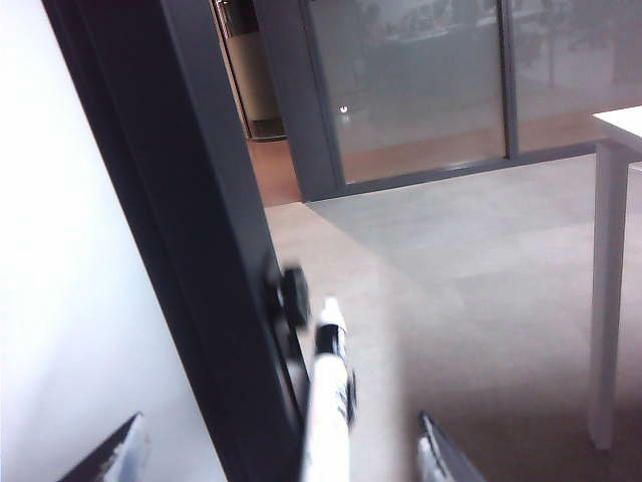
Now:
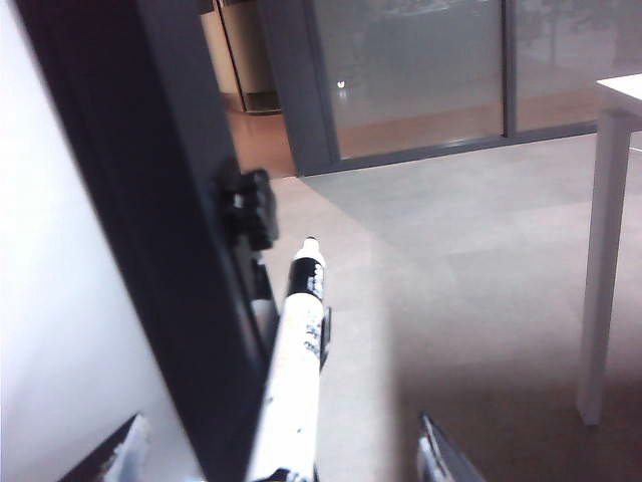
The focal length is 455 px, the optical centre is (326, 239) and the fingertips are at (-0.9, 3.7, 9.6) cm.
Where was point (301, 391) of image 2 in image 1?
[337, 454]
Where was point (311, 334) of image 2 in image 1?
[339, 398]
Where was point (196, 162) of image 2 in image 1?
[249, 267]
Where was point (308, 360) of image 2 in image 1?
[340, 426]
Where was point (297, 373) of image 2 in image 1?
[332, 436]
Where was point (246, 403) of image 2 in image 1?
[285, 455]
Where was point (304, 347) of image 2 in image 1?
[336, 413]
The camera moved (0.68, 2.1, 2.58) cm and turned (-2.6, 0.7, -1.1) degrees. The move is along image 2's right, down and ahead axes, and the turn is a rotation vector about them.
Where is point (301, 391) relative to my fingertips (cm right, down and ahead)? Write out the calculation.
In image 1: (337, 454)
Lens distortion: small
With the camera's turn undone = (337, 454) rotated by (2.6, -0.7, 1.1) degrees = (327, 429)
Parallax in y = 429 − 391 = 38 px
Pixels from centre = 429 − 239 = 190 px
Depth = (focal length × move down − pixels from centre × move ahead) / parallax = (455 × 2.1 − 190 × 2.58) / 38 = (955.5 − 490.2) / 38 = 465.3 / 38 = 12.2 cm
Right of the camera = (x − centre x) × depth / focal length = (301 − 326) × 12.2 / 455 = -0.7 cm
Down from the camera = (y − centre y) × depth / focal length = (391 − 239) × 12.2 / 455 = 4.1 cm
From the fingertips = (right, down, depth) − fingertips = (-0.7, 4.1, 12.2) − (-0.9, 3.7, 9.6) = (0.2, 0.4, 2.6) cm
Between the fingers? no
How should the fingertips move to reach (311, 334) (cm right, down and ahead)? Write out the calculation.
In image 1: (339, 398)
Lens distortion: small
With the camera's turn undone = (339, 398) rotated by (2.6, -0.7, 1.1) degrees = (330, 375)
Parallax in y = 375 − 334 = 41 px
Pixels from centre = 375 − 239 = 136 px
Depth = (focal length × move down − pixels from centre × move ahead) / parallax = (455 × 2.1 − 136 × 2.58) / 41 = (955.5 − 350.88) / 41 = 604.62 / 41 = 14.7 cm
Right of the camera = (x − centre x) × depth / focal length = (311 − 326) × 14.7 / 455 = -0.5 cm
Down from the camera = (y − centre y) × depth / focal length = (334 − 239) × 14.7 / 455 = 3.1 cm
From the fingertips = (right, down, depth) − fingertips = (-0.5, 3.1, 14.7) − (-0.9, 3.7, 9.6) = (0.4, -0.6, 5.1) cm
Between the fingers? no
